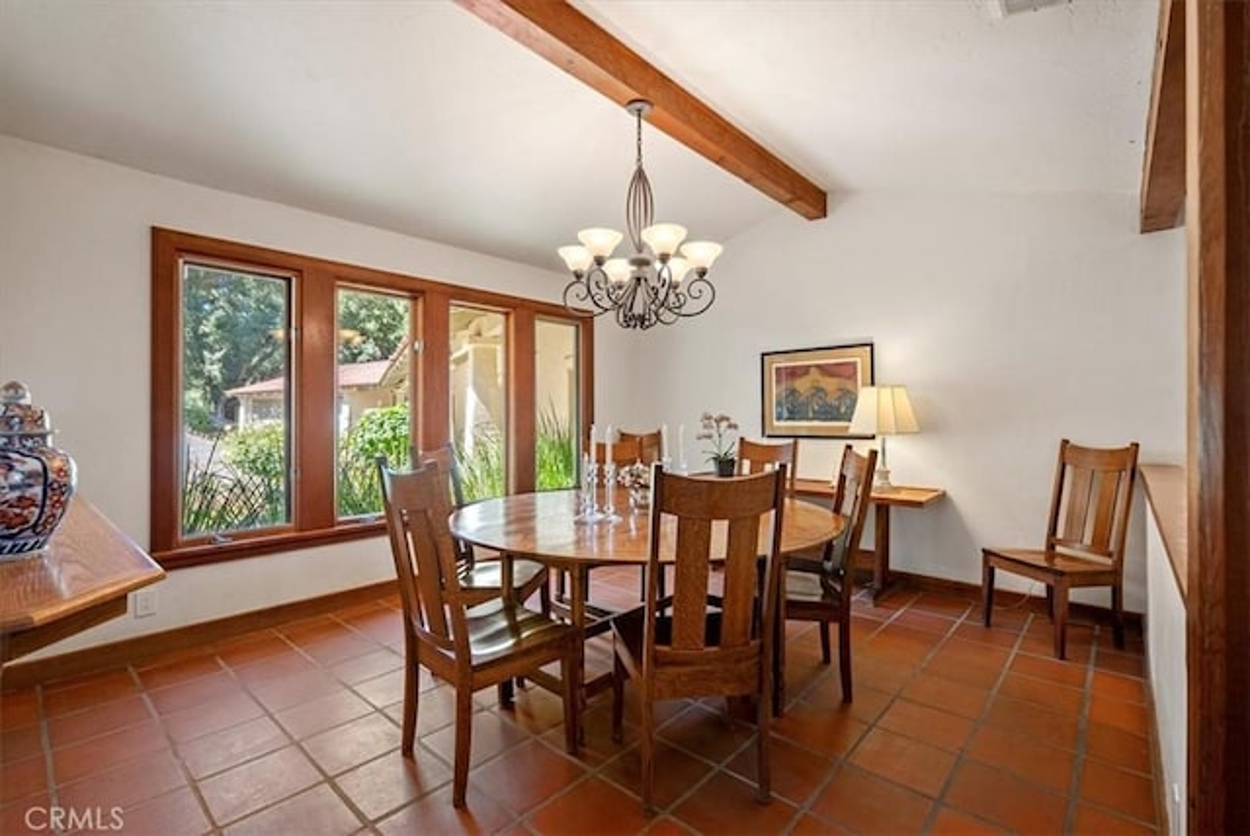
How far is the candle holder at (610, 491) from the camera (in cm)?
260.1
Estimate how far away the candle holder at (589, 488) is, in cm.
257.6
